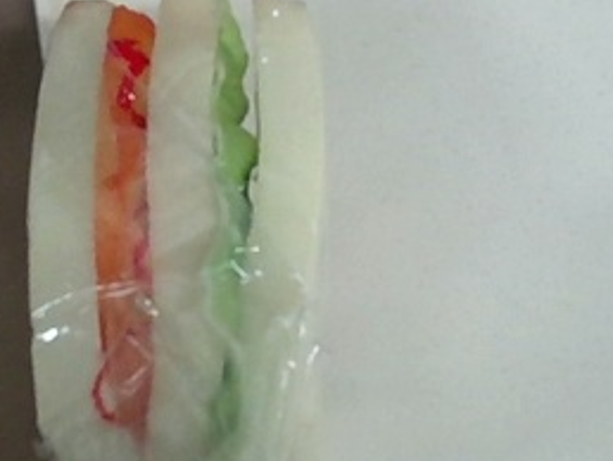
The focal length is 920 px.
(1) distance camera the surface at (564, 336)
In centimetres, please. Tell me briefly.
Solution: The surface at (564, 336) sits 27.6 centimetres from the camera.
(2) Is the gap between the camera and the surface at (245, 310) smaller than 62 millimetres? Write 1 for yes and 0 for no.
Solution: 0
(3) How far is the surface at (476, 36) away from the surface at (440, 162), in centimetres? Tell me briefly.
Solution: distance from the surface at (476, 36) to the surface at (440, 162) is roughly 3.6 centimetres
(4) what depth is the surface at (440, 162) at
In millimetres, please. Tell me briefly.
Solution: Along the camera's viewing axis, the surface at (440, 162) is 253 millimetres out.
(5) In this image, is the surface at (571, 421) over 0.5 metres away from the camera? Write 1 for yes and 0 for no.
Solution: 0
